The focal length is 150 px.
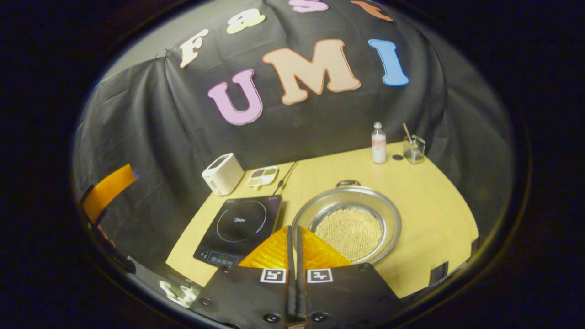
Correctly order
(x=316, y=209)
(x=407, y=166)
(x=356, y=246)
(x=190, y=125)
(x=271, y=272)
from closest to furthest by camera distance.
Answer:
(x=271, y=272) < (x=356, y=246) < (x=316, y=209) < (x=407, y=166) < (x=190, y=125)

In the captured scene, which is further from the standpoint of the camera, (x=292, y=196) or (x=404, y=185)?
(x=292, y=196)

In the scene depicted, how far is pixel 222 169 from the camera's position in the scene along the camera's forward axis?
64.9 centimetres

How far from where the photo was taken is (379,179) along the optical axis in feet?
1.605

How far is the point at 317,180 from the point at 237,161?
45.1 cm

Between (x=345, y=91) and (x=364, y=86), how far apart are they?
103mm

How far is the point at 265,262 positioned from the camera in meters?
0.078

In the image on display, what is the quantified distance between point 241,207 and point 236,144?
0.424 metres

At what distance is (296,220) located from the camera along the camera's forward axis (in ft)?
1.191

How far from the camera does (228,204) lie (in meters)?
0.522

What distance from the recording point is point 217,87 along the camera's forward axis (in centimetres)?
56.0

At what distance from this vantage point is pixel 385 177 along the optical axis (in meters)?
0.483

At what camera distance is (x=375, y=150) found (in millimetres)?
544

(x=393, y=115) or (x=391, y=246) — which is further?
(x=393, y=115)

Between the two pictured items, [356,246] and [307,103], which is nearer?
[356,246]

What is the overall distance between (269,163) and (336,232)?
0.579 meters

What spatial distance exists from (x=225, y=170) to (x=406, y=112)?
98.5 centimetres

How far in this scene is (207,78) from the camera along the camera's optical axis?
0.520 metres

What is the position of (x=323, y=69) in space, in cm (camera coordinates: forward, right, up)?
(48.8, 13.4, 48.3)

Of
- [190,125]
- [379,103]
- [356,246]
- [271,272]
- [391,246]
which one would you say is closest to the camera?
[271,272]

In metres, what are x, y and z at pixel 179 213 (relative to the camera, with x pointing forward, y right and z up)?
(0.702, -0.738, -0.331)

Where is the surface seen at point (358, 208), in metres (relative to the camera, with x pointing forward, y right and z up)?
(0.396, 0.200, -0.136)

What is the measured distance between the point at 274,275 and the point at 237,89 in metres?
0.762
